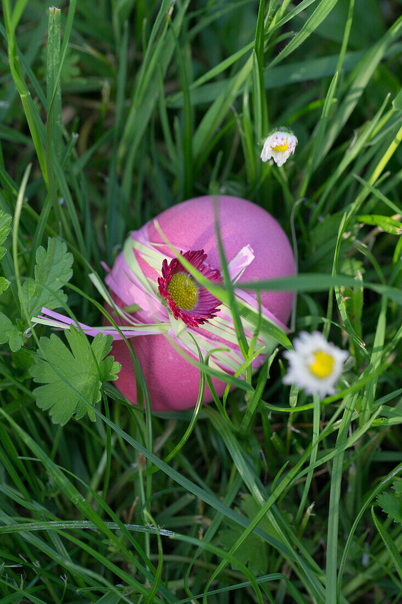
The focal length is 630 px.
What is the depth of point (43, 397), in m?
0.16
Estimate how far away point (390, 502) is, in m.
0.17
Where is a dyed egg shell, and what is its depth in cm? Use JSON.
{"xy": [200, 235], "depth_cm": 17.6}
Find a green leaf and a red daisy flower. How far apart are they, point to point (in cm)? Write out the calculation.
Green leaf: pixel (72, 374), depth ≈ 16.3 cm
Red daisy flower: pixel (189, 289), depth ≈ 16.8 cm
Difference in the image plane ≈ 3.7 cm
Depth difference = 16.8 − 16.3 = 0.5 cm
Total distance = √(difference in the image plane² + depth difference²) = √(3.7² + 0.5²) = 3.7 cm
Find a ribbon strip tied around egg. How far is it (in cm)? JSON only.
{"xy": [159, 314], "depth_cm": 17.4}
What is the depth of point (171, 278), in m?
0.17
